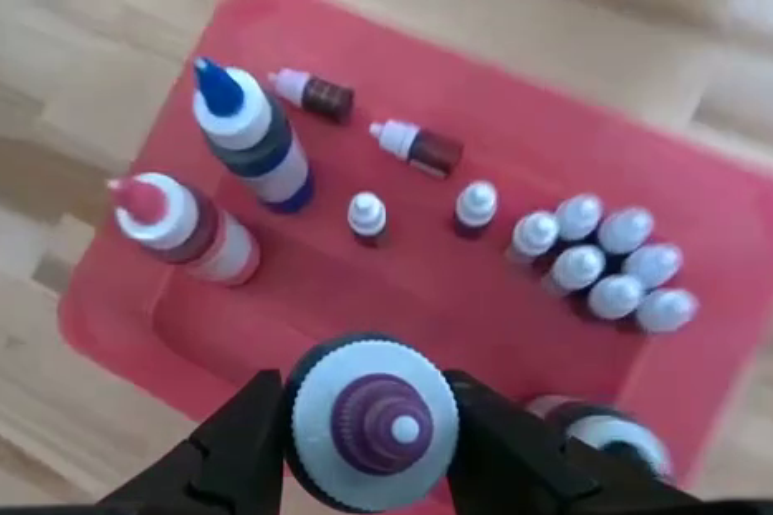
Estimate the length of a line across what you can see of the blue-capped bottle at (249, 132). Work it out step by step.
Actual span ~ 3.2 cm
Edge pixels: (222, 160), (278, 104)
Apparent span = sqrt((278 - 222)**2 + (160 - 104)**2) = 79 px
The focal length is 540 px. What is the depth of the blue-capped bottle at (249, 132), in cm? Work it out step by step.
Distance = focal length * actual span / apparent span = 540 * 3.2 / 79 = 21.9 cm
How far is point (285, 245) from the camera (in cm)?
29.3
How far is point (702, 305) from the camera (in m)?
0.253
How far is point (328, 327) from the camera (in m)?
0.284
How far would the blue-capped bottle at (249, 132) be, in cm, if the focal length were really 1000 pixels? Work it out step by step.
Distance = focal length * actual span / apparent span = 1000 * 3.2 / 79 = 40.5 cm
